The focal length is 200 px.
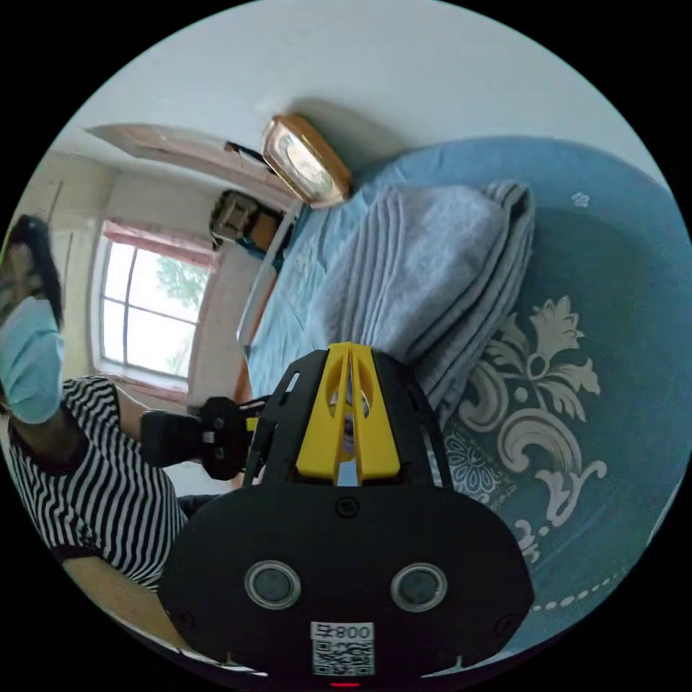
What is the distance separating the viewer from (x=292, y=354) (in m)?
0.53

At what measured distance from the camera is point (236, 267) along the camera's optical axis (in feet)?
8.14

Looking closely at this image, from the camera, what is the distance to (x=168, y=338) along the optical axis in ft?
8.73

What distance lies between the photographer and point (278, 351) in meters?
0.63

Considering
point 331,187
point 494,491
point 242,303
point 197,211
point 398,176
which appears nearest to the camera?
point 494,491

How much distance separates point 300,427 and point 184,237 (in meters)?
3.22

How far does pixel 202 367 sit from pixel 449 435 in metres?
3.88

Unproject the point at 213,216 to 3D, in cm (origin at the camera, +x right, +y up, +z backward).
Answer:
(-140.3, 139.2, -152.6)

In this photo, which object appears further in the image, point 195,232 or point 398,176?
point 195,232

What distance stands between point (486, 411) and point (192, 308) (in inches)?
143.86

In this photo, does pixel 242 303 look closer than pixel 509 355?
No

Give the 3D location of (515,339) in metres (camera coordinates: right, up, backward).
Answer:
(0.158, 0.012, -0.153)

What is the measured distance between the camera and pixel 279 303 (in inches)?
30.62

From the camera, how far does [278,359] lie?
2.002 feet

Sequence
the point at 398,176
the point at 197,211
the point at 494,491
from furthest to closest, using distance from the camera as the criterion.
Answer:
the point at 197,211 > the point at 398,176 > the point at 494,491

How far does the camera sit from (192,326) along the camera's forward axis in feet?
9.04

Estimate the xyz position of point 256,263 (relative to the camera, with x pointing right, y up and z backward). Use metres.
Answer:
(-1.327, 1.270, -2.582)

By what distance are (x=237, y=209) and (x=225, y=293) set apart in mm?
1439

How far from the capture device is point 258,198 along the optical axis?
1.49m

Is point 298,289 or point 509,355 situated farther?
point 298,289

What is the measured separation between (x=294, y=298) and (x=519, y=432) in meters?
0.67

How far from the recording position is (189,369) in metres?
2.94

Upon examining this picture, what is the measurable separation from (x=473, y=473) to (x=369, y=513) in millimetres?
181
